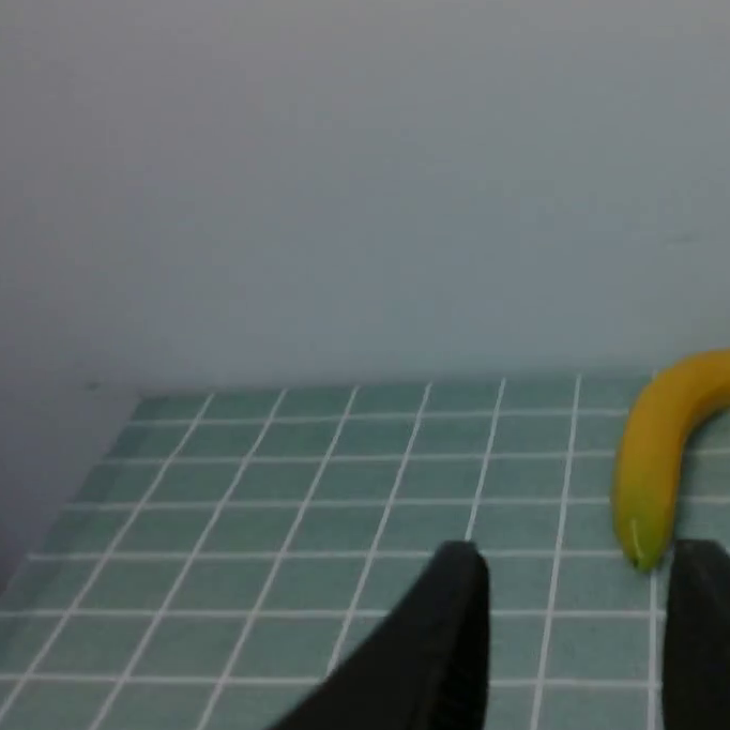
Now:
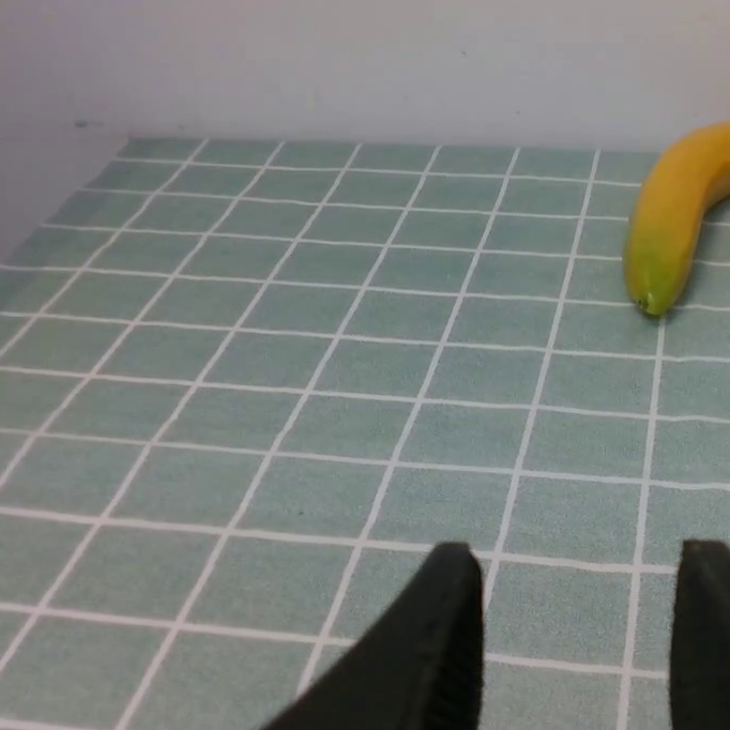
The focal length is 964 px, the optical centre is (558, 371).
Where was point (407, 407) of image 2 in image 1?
hidden
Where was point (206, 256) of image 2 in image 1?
[221, 530]
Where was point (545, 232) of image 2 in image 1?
[535, 474]
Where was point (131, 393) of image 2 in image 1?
[160, 697]
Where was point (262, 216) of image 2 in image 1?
[271, 478]
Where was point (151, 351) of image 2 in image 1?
[176, 646]
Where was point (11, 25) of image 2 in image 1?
[25, 306]
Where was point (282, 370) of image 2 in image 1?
[300, 659]
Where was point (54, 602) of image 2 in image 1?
out of view
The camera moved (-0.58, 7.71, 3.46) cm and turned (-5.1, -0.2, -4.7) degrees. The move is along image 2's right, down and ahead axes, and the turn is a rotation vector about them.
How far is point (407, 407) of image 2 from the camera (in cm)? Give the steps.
Same point in image 1: hidden, so can't triangulate
Depth ≈ 37.3 cm
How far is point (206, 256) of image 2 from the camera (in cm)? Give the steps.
Same point in image 1: (221, 530)
Lens distortion: small
With the camera's turn undone = (221, 530) rotated by (5.1, 0.2, 4.7) degrees = (220, 415)
Parallax in y = 415 - 256 = 159 px
Pixels from centre = 415 - 371 = 44 px
Depth = (focal length * move down - pixels from centre * move ahead) / parallax = (964 * 7.71 - 44 * 3.46) / 159 = (7432.44 - 152.24) / 159 = 7280.2 / 159 = 45.8 cm
